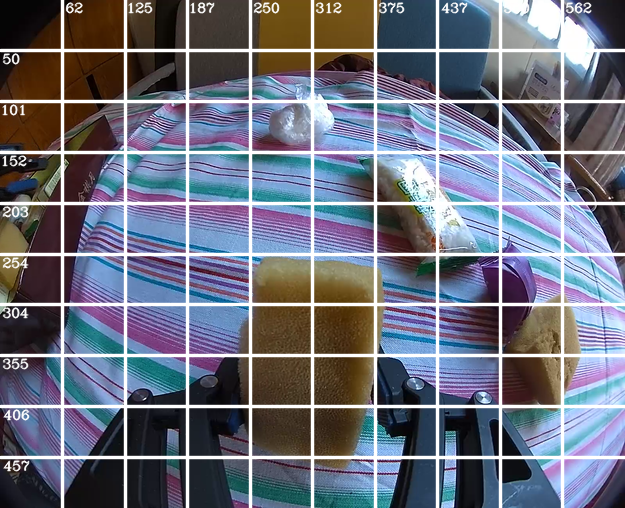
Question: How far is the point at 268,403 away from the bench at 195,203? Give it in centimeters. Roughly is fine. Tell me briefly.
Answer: Close to 15 centimetres.

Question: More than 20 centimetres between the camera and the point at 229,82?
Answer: Yes

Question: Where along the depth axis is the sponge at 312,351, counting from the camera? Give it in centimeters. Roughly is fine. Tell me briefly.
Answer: 7 centimetres.

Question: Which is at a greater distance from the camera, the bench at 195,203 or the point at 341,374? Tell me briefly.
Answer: The bench at 195,203 is the farther one.

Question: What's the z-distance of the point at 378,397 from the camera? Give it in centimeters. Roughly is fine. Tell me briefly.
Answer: Looks like 8 centimetres.

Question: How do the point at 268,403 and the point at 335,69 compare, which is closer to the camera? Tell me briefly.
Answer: I'd say the point at 268,403.

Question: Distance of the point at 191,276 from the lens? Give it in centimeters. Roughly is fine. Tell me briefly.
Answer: That's 14 centimetres.

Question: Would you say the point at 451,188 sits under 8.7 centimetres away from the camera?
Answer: No

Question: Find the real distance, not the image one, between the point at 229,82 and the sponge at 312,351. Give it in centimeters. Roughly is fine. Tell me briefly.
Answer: Approximately 51 centimetres.

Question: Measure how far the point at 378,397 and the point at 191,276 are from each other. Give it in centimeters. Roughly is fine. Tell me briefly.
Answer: The distance is about 12 centimetres.

